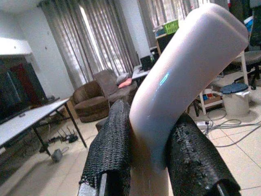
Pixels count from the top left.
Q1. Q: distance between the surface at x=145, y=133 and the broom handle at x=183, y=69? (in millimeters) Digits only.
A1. 30

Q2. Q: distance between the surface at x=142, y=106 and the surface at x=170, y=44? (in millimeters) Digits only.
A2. 30

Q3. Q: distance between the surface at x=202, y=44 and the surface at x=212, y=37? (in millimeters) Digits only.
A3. 5

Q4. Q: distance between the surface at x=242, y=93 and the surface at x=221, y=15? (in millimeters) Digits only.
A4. 1552

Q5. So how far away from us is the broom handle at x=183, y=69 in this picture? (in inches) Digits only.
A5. 2.6

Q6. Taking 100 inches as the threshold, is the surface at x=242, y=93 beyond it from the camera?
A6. no

